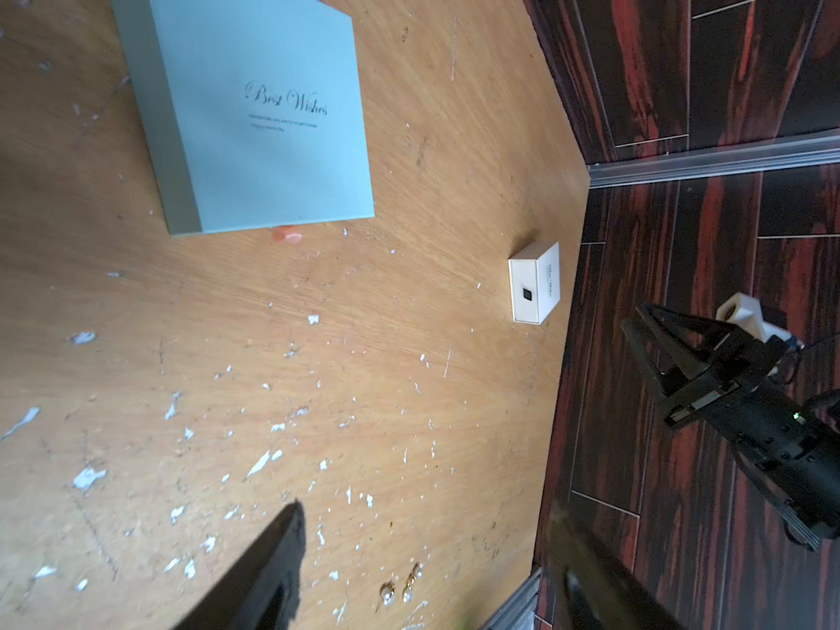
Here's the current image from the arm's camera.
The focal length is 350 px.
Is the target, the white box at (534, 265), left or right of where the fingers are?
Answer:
right
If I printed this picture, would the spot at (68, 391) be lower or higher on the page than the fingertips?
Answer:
higher
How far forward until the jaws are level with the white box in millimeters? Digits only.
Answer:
348
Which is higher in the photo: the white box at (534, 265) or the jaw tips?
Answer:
the white box at (534, 265)
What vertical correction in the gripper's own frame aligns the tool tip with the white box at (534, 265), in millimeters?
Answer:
down 55
